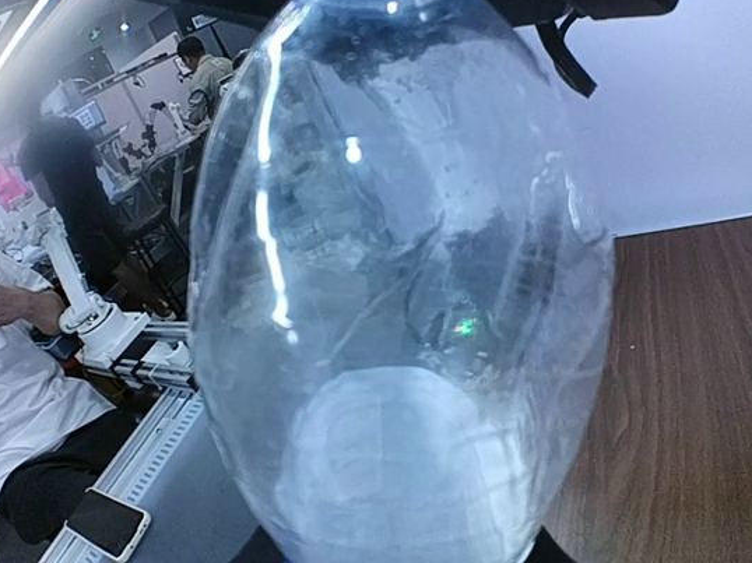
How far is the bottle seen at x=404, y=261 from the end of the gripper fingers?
2.4 inches.
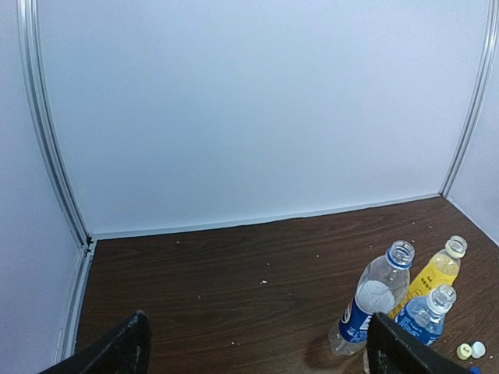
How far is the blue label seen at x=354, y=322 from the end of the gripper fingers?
10.6 inches.
